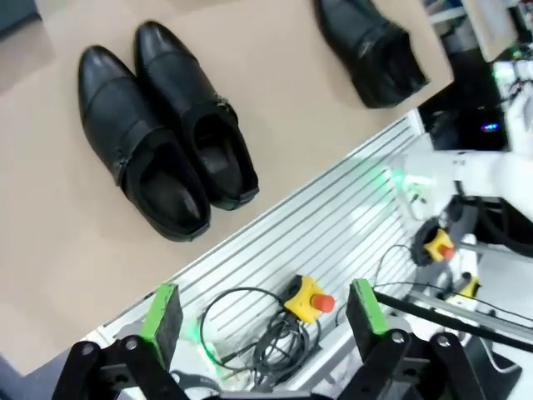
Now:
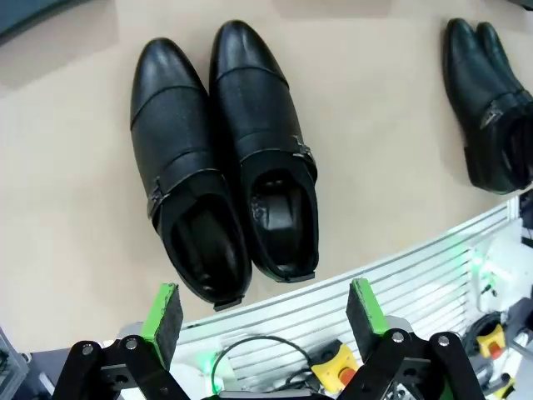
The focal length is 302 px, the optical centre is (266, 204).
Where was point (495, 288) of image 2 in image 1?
[423, 196]
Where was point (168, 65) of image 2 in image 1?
[104, 65]
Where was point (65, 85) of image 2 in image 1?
[16, 104]
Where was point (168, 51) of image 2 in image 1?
[101, 54]
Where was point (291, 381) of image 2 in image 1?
[272, 325]
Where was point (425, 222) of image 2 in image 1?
[334, 144]
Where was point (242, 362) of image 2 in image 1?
[224, 321]
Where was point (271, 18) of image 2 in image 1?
[173, 14]
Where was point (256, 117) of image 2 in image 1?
[182, 85]
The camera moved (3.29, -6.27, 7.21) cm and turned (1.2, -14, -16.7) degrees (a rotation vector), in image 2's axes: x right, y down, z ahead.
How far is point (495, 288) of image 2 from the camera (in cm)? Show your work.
In image 1: (423, 196)
Lens distortion: too large to triangulate
Depth ~ 56.6 cm
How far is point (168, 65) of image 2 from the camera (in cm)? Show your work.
In image 1: (104, 65)
Lens distortion: too large to triangulate
Depth ~ 25.9 cm
